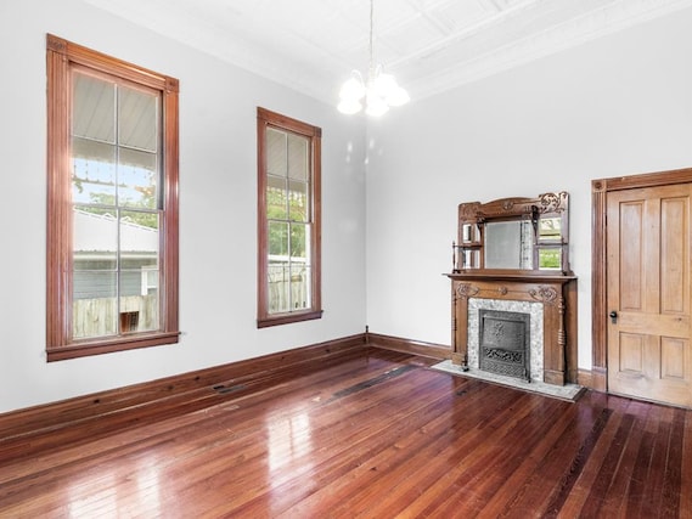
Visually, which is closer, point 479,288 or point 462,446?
point 462,446

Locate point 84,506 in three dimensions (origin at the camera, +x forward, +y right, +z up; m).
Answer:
(2.17, -1.45, -1.37)

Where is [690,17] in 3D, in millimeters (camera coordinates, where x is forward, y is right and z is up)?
(3477, 3103, 2182)

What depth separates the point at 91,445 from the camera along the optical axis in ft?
9.48

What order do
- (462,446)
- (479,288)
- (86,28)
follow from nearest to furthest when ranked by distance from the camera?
(462,446) < (86,28) < (479,288)

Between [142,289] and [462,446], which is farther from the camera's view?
[142,289]

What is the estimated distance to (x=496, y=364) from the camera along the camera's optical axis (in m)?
4.52

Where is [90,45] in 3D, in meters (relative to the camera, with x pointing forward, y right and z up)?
(3.37, -2.19, 1.84)

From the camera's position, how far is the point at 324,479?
95.1 inches

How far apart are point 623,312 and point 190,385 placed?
440 centimetres

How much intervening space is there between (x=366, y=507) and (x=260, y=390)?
2140 mm

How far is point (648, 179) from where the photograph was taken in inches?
144

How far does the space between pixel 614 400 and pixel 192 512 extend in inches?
148

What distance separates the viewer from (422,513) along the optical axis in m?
2.09

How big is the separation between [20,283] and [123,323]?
0.86 m

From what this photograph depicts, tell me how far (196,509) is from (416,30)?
183 inches

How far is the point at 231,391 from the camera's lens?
399 cm

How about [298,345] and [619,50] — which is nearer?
[619,50]

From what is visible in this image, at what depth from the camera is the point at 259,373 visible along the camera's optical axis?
4527 mm

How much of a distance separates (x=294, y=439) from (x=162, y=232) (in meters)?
2.34

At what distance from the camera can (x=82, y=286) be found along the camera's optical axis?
341cm

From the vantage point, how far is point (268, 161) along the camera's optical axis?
4.78m

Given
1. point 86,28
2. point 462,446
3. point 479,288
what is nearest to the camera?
point 462,446
